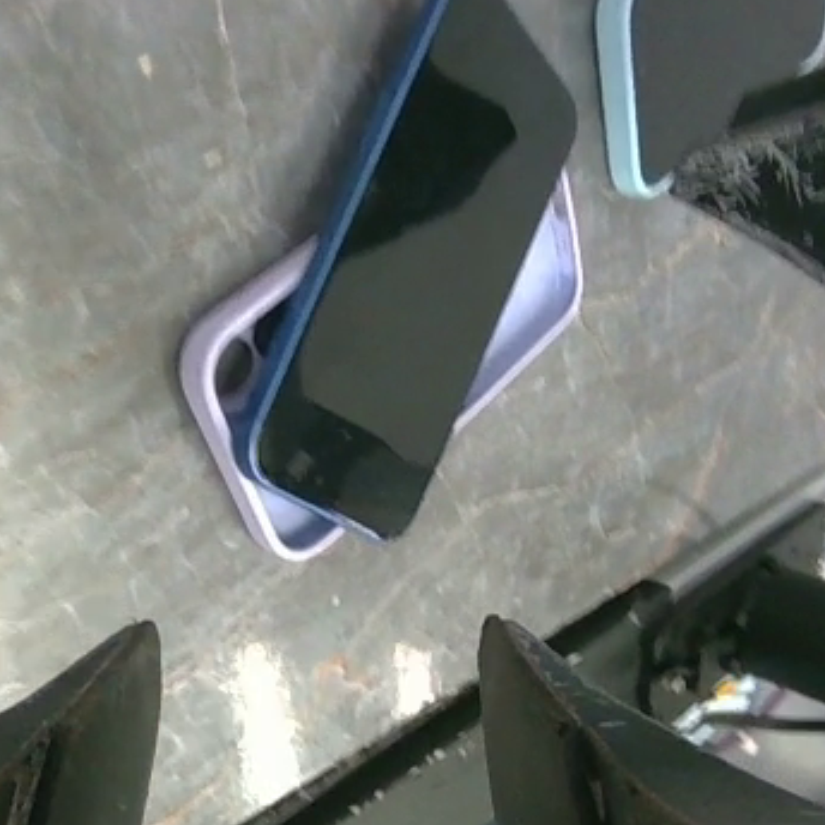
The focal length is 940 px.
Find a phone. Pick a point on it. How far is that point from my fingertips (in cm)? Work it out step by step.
Where the fingertips would meet: pixel (317, 640), depth ~ 14.9 cm
Phone: pixel (387, 327), depth ~ 25.2 cm
Forward = object depth - fingertip depth = 25.2 - 14.9 = 10.3 cm
Right of the fingertips ~ 1.8 cm
Down from the fingertips ~ -7.1 cm
Distance = sqrt(forward**2 + right**2 + down**2) = sqrt(10.3**2 + 1.8**2 + (-7.1)**2) = 12.6 cm
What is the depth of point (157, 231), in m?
0.221
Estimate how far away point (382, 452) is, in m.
0.264
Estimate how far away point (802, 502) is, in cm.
55.6
